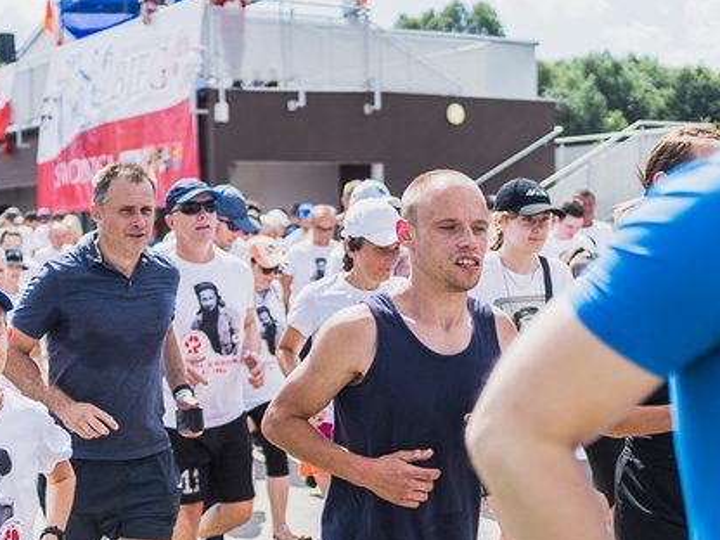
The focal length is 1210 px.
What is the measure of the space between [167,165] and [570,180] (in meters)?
7.14

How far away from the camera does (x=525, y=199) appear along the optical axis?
6094 mm

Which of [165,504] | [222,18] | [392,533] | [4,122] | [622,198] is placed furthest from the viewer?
[4,122]

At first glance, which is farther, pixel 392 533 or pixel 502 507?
pixel 392 533

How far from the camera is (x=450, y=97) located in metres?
23.0

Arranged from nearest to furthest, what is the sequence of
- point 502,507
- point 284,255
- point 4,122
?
point 502,507 < point 284,255 < point 4,122

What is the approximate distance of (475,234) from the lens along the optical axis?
11.7 feet

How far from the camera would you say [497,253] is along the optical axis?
6.23m

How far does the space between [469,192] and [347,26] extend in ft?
59.5

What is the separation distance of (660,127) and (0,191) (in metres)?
18.8

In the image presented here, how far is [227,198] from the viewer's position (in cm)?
763

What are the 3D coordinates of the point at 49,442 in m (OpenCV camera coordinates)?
(-1.03, 0.57, 3.94)

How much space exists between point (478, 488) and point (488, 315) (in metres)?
0.54

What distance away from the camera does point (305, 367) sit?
3572mm

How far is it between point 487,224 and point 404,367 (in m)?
0.49

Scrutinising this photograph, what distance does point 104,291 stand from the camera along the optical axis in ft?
17.2

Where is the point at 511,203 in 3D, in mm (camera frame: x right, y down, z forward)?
(753, -331, 6105)

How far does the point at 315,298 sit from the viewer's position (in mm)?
6383

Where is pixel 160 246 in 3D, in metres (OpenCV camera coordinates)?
(-1.17, -0.14, 7.05)

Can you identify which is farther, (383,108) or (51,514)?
(383,108)

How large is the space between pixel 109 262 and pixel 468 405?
7.44 feet

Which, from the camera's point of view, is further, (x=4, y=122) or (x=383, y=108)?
(x=4, y=122)

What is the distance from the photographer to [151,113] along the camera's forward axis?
20.2 meters
